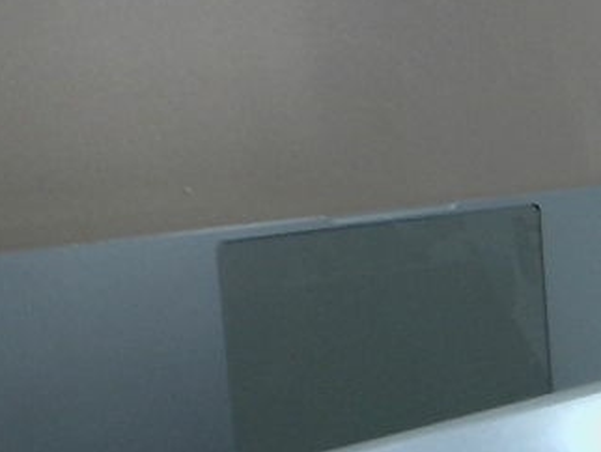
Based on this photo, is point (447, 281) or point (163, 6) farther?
point (447, 281)

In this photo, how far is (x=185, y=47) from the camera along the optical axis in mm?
269

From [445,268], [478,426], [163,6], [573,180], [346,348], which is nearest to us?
[478,426]

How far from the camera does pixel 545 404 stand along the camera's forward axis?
0.685 ft

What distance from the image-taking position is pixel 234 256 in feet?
0.878

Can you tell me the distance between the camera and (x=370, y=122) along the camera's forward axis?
0.307 m

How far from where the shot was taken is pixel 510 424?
0.663ft

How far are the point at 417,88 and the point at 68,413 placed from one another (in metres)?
0.167

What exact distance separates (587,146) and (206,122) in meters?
0.169

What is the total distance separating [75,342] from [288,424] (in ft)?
0.251

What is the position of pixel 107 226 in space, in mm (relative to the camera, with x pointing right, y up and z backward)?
(-57, 0, -254)

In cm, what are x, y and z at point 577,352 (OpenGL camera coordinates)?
(10.6, -4.9, -34.8)

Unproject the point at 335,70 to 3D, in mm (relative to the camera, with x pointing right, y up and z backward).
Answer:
(11, 52, -299)

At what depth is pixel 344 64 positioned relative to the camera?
30.1 cm

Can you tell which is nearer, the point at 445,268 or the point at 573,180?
the point at 445,268

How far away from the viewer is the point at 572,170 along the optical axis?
35.9 cm

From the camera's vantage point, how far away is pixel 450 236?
314 mm

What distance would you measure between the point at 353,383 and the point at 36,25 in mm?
151

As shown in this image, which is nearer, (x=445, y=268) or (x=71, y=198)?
(x=71, y=198)

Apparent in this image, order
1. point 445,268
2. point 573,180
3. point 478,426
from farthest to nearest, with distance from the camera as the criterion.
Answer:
1. point 573,180
2. point 445,268
3. point 478,426

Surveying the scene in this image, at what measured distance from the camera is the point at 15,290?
0.231 meters

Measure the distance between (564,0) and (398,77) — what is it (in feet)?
0.289

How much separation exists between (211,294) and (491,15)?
6.14 inches
